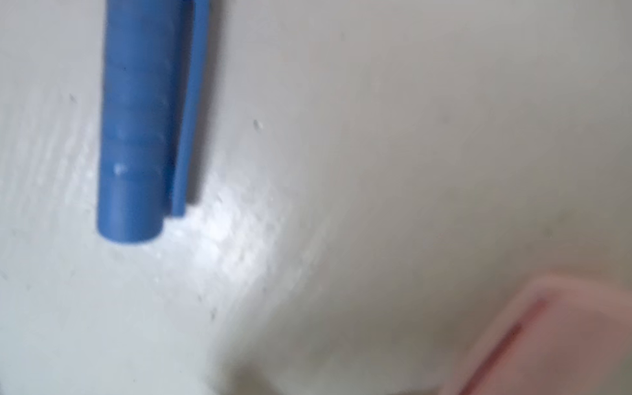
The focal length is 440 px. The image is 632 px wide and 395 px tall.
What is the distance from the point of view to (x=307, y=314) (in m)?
0.091

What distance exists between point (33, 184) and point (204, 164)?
0.042 m

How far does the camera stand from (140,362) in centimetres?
10.2

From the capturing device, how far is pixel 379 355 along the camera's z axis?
0.092 m

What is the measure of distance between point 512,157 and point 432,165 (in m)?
0.013

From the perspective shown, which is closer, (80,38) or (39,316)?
(80,38)

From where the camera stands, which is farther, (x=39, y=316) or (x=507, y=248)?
(x=39, y=316)

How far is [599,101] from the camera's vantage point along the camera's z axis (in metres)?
0.072

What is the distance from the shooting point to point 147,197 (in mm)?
78

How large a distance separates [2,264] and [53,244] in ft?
0.057

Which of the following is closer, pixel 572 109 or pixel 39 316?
pixel 572 109

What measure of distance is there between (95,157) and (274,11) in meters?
0.047

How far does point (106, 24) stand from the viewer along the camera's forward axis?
69 millimetres

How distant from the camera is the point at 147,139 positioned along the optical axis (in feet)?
0.245

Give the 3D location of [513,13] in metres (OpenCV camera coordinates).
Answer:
(0.030, -0.027, 0.070)

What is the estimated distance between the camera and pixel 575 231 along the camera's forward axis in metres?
0.078

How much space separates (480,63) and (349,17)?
0.022 metres

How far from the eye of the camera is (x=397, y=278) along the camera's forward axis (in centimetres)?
8.6

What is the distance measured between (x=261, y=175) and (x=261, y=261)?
17 millimetres

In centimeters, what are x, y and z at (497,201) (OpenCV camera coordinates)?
(3.1, 0.1, 7.9)

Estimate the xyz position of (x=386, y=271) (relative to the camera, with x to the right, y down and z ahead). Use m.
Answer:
(0.013, 0.013, 0.086)
